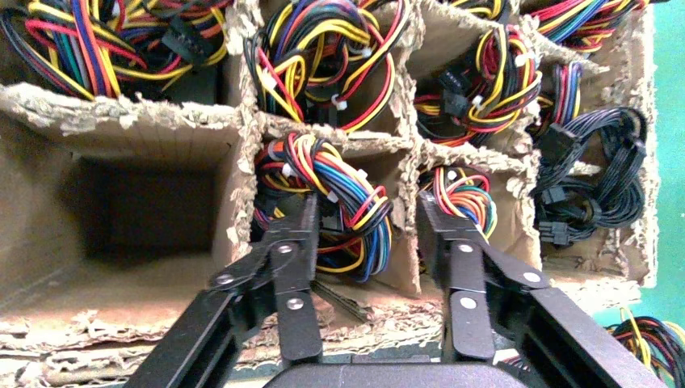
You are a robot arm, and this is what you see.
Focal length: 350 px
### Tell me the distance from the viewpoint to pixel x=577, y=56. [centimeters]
24.6 centimeters, roughly.

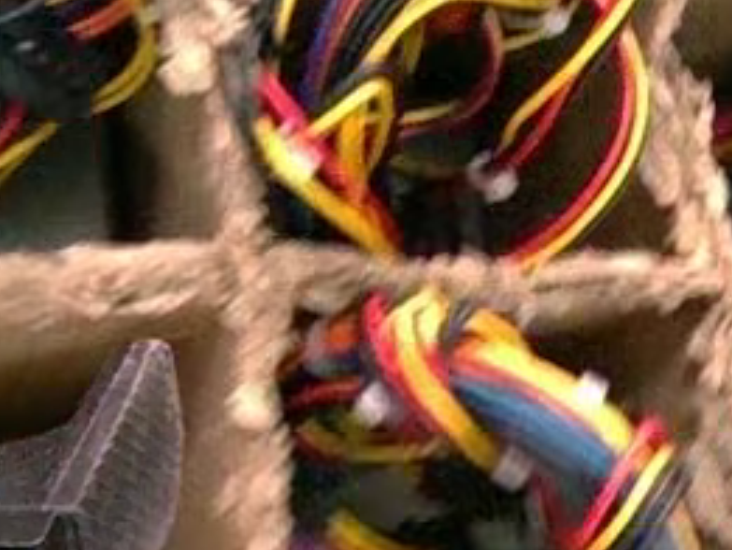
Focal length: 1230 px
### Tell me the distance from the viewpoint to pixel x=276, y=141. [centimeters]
21.0 centimeters, roughly.

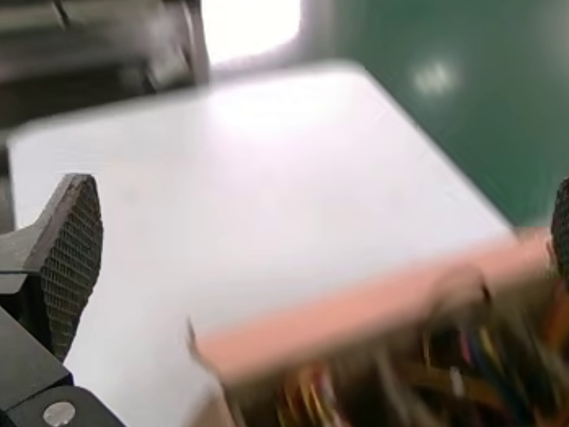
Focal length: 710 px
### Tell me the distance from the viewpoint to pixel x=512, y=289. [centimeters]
43.3 centimeters, roughly.

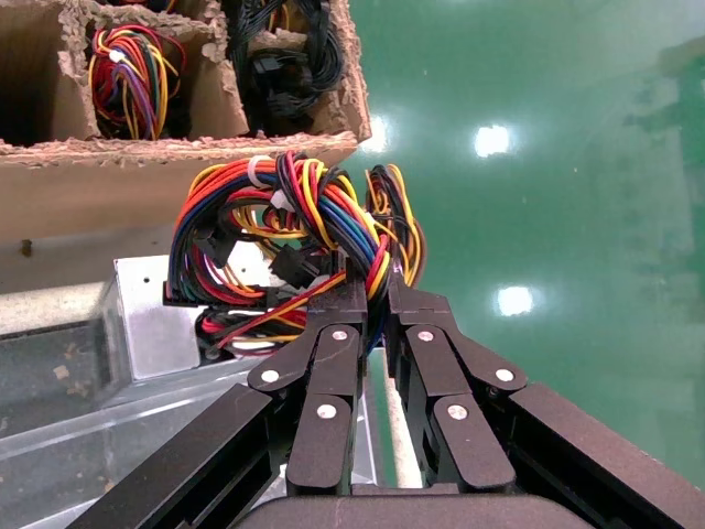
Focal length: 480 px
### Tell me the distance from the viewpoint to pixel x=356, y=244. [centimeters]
14.5 centimeters, roughly.

